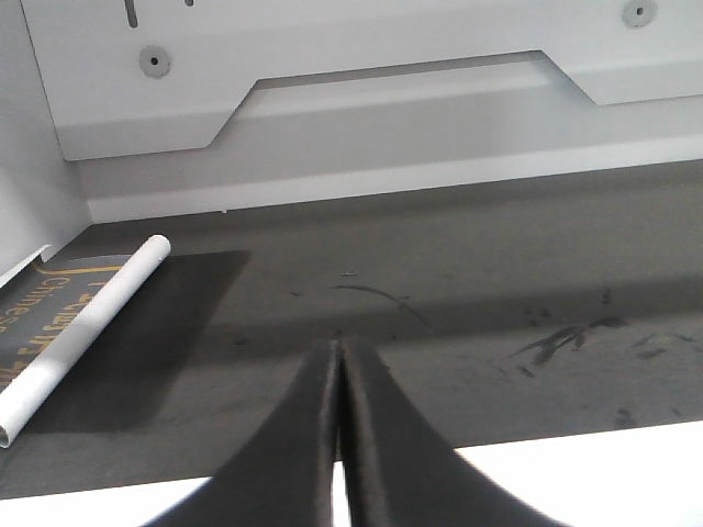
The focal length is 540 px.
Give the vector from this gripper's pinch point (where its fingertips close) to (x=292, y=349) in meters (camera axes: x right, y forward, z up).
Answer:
(-0.046, 0.426, -0.081)

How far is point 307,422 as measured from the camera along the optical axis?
0.082 m

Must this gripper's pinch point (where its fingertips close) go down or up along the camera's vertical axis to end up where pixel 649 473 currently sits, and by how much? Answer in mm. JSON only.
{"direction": "down", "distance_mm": 115}

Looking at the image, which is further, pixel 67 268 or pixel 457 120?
pixel 457 120

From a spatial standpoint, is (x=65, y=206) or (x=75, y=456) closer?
(x=75, y=456)

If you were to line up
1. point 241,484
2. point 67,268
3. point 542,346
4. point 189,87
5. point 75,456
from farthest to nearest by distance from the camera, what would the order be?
point 189,87, point 67,268, point 542,346, point 75,456, point 241,484

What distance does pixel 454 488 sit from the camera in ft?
0.213

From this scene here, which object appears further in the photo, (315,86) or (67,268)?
(315,86)

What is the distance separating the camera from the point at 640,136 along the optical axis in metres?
1.036

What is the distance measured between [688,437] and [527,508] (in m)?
0.379

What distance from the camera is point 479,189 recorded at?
1.016 m

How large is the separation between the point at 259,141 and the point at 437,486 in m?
0.982

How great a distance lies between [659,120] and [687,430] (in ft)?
2.734

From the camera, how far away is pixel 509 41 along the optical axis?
95.0cm

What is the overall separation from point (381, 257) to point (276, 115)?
388 millimetres

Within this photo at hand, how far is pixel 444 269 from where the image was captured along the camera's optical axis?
697 mm

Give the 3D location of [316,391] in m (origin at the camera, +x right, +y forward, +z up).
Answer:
(-0.004, 0.092, -0.026)

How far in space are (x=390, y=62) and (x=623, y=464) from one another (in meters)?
0.764

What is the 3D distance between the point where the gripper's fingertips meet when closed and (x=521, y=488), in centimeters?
27.4

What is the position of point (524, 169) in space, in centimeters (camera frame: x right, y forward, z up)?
(36.0, 105.2, 13.6)

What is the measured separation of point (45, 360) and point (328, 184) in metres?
0.638

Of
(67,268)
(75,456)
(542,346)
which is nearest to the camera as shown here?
(75,456)

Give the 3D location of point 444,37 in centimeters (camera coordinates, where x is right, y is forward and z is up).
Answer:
(18.4, 94.3, 35.1)

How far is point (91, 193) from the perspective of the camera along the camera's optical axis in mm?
1039

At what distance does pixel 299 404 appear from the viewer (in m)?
0.088

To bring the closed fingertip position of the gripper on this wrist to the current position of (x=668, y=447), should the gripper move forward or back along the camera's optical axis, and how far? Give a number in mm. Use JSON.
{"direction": "forward", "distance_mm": 234}

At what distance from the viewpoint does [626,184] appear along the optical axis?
0.949m
